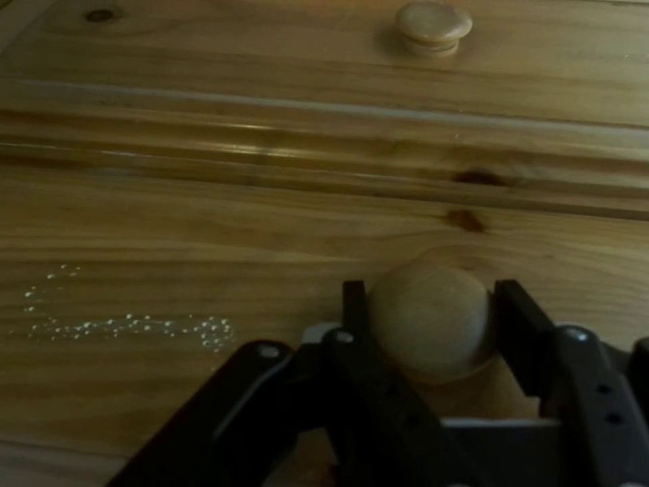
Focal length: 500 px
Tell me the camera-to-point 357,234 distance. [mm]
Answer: 206
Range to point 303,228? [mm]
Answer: 209
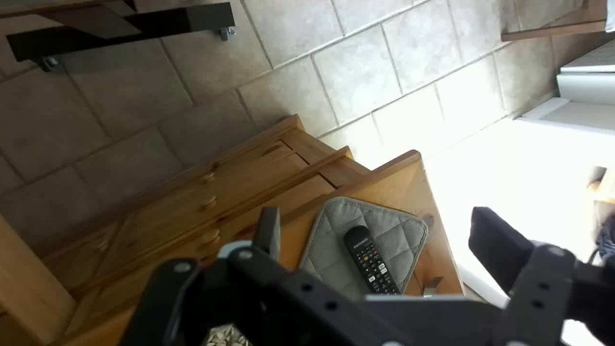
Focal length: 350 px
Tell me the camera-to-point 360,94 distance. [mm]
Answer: 1436
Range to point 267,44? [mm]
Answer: 1288
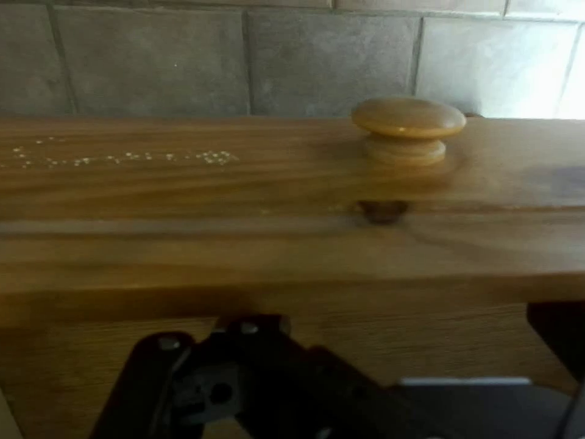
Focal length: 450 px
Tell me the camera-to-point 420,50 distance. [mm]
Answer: 801
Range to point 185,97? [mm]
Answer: 825
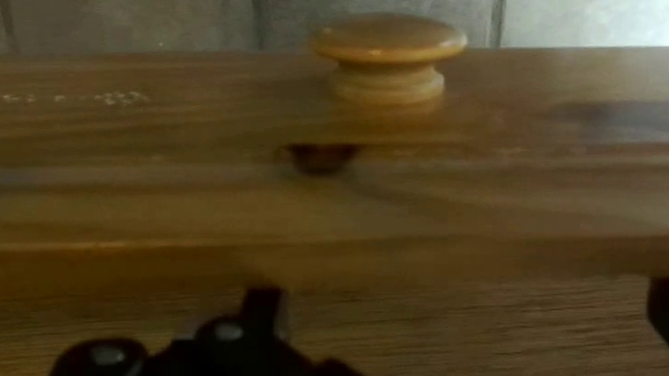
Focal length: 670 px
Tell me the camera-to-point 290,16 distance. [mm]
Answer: 840
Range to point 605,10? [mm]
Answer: 852
